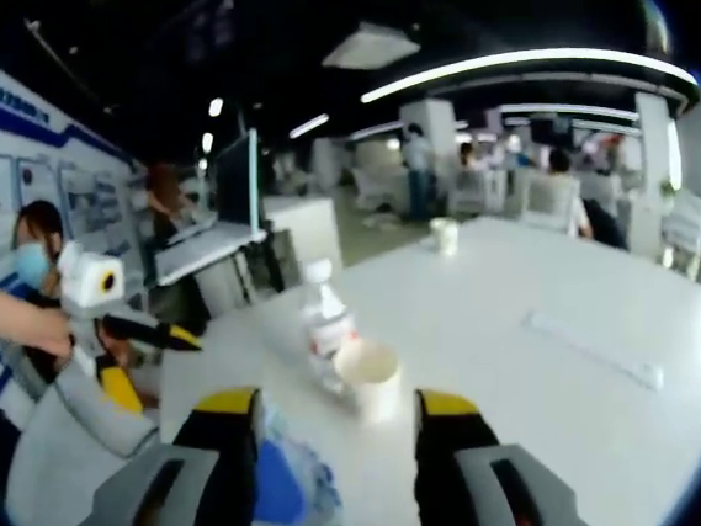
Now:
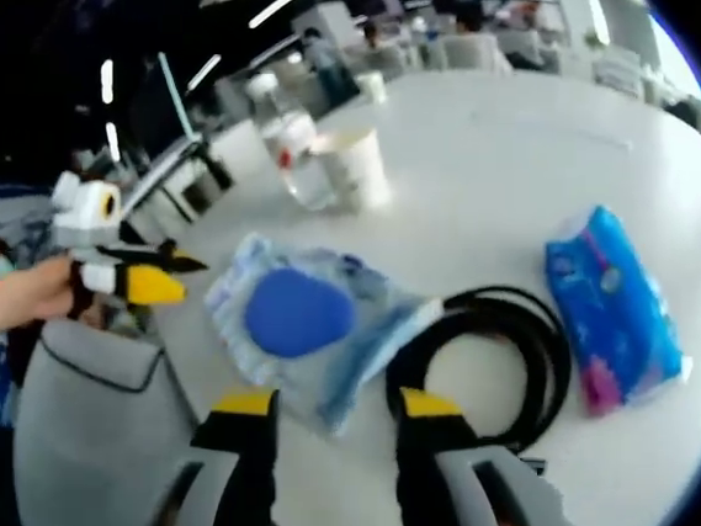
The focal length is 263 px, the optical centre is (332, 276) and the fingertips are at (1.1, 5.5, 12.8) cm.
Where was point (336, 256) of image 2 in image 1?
[317, 461]
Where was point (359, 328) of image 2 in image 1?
out of view
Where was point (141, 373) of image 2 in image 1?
[131, 443]
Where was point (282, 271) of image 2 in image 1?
[271, 445]
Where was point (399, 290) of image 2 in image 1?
[342, 520]
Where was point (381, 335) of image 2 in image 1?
out of view
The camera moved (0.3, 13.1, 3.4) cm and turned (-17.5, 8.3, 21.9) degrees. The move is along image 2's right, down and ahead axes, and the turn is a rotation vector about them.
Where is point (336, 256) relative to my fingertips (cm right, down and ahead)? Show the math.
In image 1: (317, 461)
Lens distortion: too large to triangulate
Depth by eye ≈ 23.7 cm
Right of the camera = (x - centre x) * depth / focal length = (336 - 332) * 23.7 / 263 = 0.4 cm
Down from the camera = (y - centre y) * depth / focal length = (256 - 276) * 23.7 / 263 = -1.8 cm
From the fingertips = (right, down, depth) - fingertips = (0.4, -1.8, 23.7) - (1.1, 5.5, 12.8) = (-0.7, -7.3, 10.9) cm
Between the fingers? no
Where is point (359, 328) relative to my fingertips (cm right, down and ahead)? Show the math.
In image 1: out of view, so can't triangulate
Depth by eye ≈ 17.3 cm
Right of the camera = (x - centre x) * depth / focal length = (359 - 332) * 17.3 / 263 = 1.8 cm
Down from the camera = (y - centre y) * depth / focal length = (328 - 276) * 17.3 / 263 = 3.4 cm
From the fingertips = (right, down, depth) - fingertips = (1.8, 3.4, 17.3) - (1.1, 5.5, 12.8) = (0.7, -2.1, 4.5) cm
Between the fingers? no
